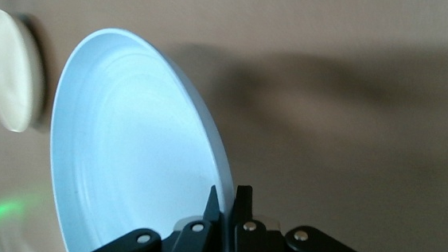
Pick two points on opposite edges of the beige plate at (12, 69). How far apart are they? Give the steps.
Physical span ≈ 19.0 cm
Opposite edges: (21, 13), (21, 131)
Span in the image = 131 − 13 = 118 px
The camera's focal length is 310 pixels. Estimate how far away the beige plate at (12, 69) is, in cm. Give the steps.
Depth = focal length × physical span ÷ span in the image = 310 × 19.0 ÷ 118 = 49.9 cm
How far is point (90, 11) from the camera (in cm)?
36.9
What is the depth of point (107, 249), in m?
0.10
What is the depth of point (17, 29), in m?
0.44
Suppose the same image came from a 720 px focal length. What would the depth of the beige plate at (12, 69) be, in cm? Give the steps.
Depth = focal length × physical span ÷ span in the image = 720 × 19.0 ÷ 118 = 115.9 cm
